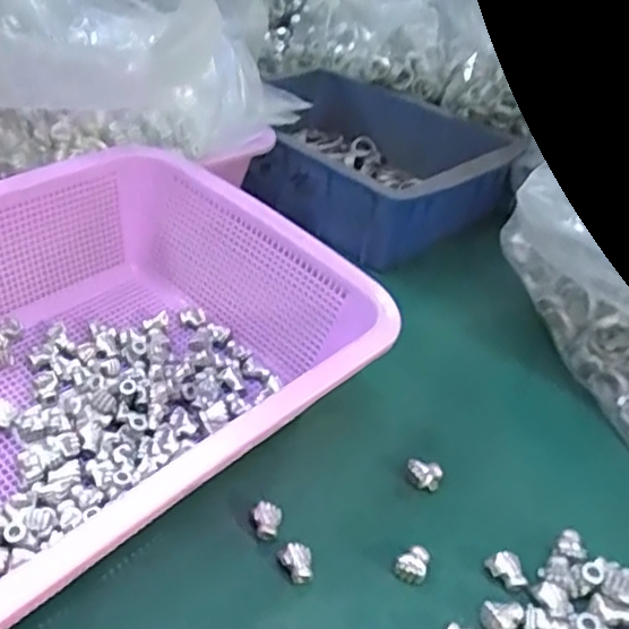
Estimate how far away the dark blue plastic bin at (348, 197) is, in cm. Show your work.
Endpoints: (272, 84), (508, 172)
Actual size ≈ 22.8 cm
Size in the image = √((508 − 272)² + (172 − 84)²) = 252 px
Focal length ≈ 710 px
Distance from the camera = focal length × actual size ÷ size in the image = 710 × 22.8 ÷ 252 = 64.2 cm
